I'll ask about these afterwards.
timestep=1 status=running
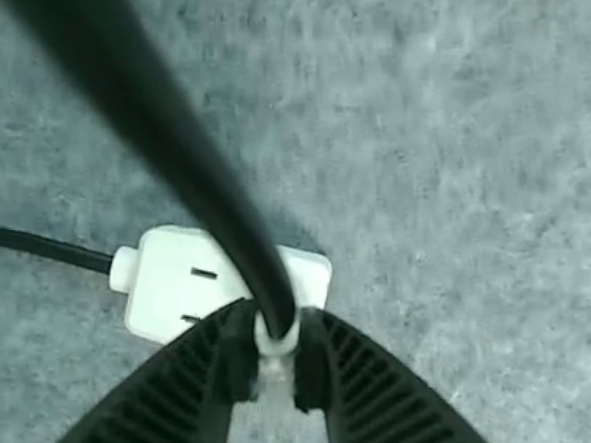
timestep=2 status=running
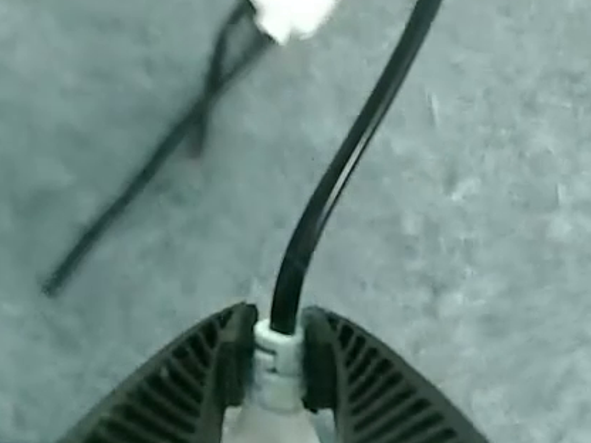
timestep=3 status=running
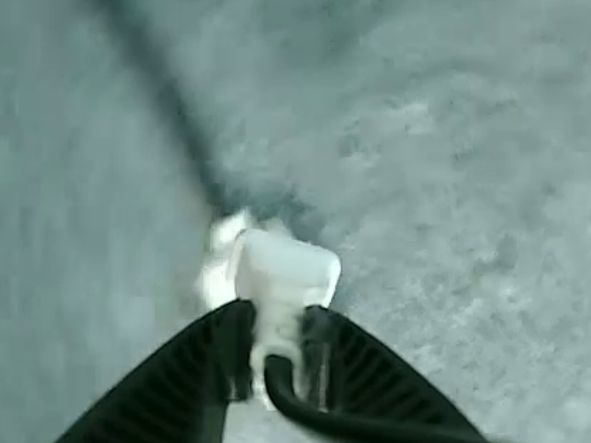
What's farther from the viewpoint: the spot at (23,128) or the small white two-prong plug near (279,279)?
The spot at (23,128) is deeper.
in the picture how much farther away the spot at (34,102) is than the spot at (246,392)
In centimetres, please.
The spot at (34,102) is 6.6 cm farther back.
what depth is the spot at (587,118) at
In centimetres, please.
Estimated at 20.4 cm.
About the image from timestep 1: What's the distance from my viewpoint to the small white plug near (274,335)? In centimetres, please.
Roughly 12.5 cm.
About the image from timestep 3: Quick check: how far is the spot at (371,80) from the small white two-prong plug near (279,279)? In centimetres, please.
7.6 cm or so.
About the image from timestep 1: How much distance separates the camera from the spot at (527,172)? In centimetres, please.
About 16.2 cm.
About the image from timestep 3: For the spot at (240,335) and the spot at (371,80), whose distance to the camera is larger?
The spot at (371,80) is further.
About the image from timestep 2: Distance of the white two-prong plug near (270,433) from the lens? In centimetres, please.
12.1 cm from the camera.
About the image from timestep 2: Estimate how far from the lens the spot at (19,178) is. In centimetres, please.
The spot at (19,178) sits about 26.8 cm away.
